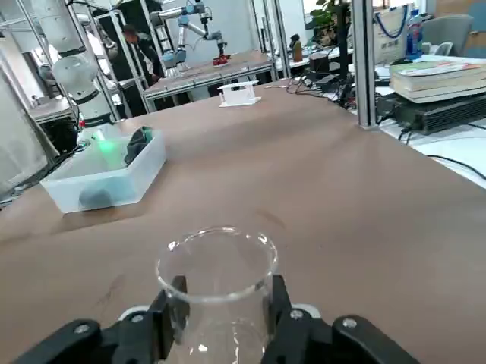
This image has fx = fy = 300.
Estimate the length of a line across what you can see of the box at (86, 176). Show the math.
Physical size ~ 33.0 cm
Edges: (43, 185), (163, 163)
Size in the image = sqrt((163 - 43)**2 + (185 - 163)**2) = 122 px
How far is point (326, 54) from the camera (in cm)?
156.0
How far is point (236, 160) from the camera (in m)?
0.87
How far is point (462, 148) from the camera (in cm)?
64.0
